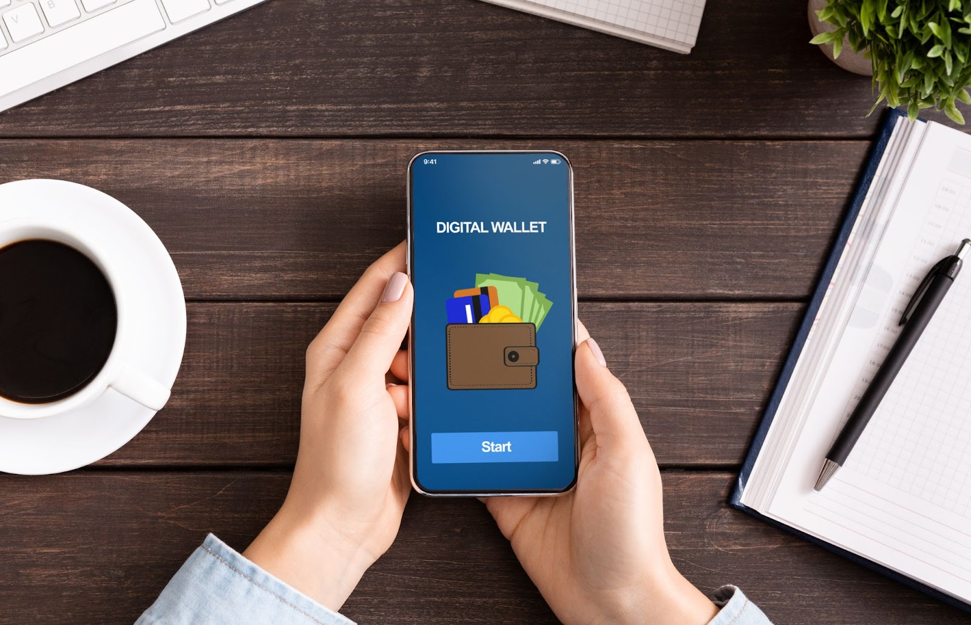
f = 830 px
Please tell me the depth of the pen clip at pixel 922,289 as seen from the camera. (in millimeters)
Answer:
Roughly 393 millimeters.
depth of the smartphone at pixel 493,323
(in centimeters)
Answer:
About 38.0 centimeters.
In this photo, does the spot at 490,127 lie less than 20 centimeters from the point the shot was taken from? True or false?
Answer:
false
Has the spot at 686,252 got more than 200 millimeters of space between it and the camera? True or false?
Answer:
true
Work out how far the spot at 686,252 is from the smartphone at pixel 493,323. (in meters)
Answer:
roughly 0.104 meters
